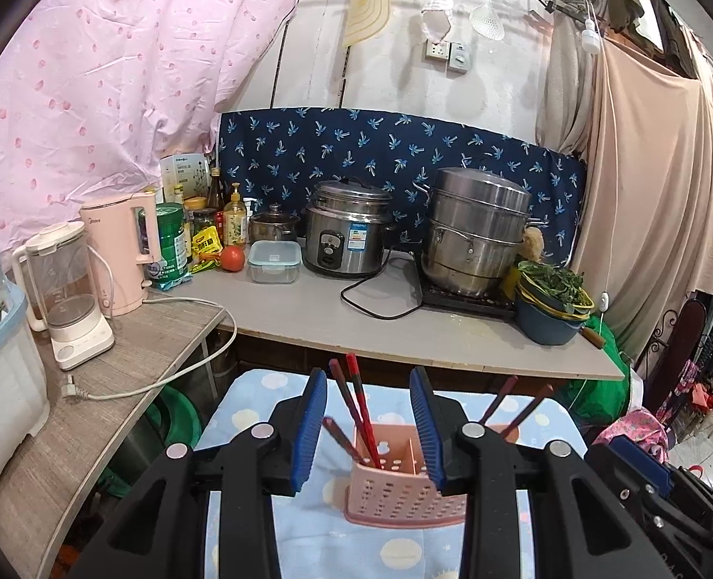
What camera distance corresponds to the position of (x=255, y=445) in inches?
2.71

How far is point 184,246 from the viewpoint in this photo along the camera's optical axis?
68.6 cm

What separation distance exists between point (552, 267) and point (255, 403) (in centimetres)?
76.5

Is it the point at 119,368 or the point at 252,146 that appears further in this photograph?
the point at 252,146

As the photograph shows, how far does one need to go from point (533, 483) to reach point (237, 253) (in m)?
0.858

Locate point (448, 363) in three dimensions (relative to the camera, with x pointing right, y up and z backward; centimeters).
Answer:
(18.8, -15.2, -57.2)

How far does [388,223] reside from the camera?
85.3 cm

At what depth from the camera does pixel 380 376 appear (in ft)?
2.112

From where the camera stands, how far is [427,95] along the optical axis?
3.089 feet

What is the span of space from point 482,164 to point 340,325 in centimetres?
77.2

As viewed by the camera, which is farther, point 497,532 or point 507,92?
point 507,92

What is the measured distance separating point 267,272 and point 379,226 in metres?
0.337

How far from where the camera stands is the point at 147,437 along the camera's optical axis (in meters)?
0.455

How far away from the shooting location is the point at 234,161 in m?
1.030

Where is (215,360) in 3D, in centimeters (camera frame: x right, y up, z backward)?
(-39.0, -19.3, -72.9)

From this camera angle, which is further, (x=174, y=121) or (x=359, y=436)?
(x=174, y=121)

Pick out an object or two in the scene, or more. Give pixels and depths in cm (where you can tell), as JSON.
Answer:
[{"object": "blue patterned cloth", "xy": [347, 561]}, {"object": "grey counter", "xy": [318, 303], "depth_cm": 72.3}, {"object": "lidded box", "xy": [274, 261], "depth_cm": 75.5}, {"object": "pink perforated utensil holder", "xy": [405, 493], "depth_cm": 24.3}, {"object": "steel steamer pot", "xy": [477, 236], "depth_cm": 67.0}, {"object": "pink kettle", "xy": [121, 255], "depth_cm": 46.6}]

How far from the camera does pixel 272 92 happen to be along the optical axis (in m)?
0.981
